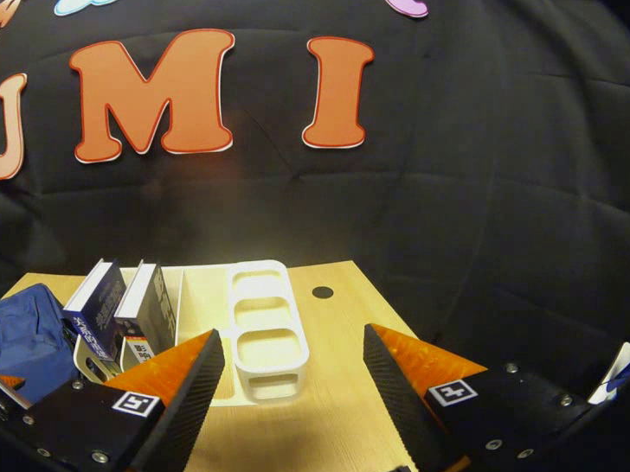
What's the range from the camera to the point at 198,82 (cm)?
The point at 198,82 sits about 44.4 cm away.
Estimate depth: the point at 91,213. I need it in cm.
It's about 51.0 cm away.
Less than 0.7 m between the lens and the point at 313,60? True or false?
True
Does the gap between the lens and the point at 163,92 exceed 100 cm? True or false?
False
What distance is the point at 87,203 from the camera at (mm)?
Approximately 493 mm.
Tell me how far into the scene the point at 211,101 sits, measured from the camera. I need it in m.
Roughly 0.478 m.
